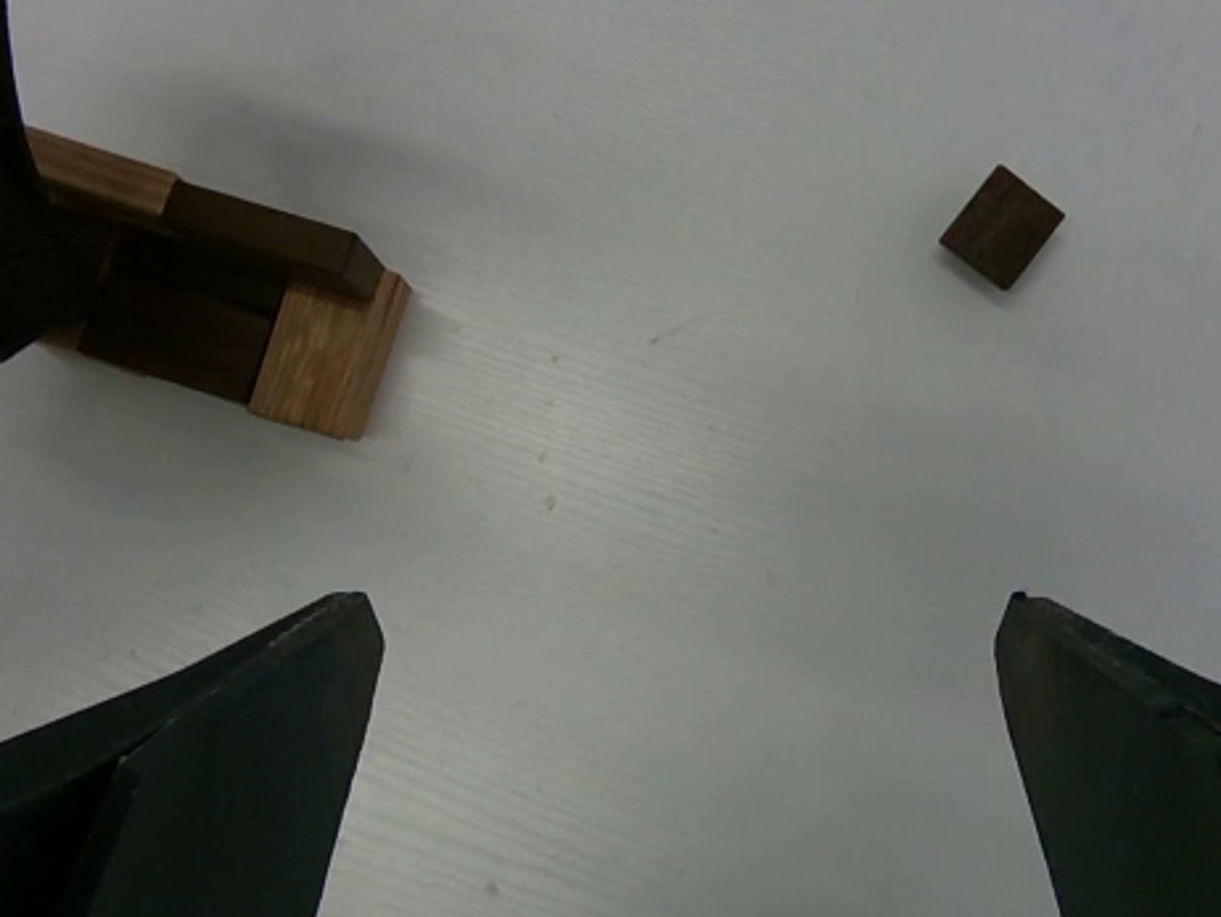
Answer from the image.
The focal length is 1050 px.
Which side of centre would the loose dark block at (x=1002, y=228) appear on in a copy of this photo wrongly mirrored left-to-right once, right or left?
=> left
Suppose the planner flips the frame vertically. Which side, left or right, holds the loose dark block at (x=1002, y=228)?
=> right
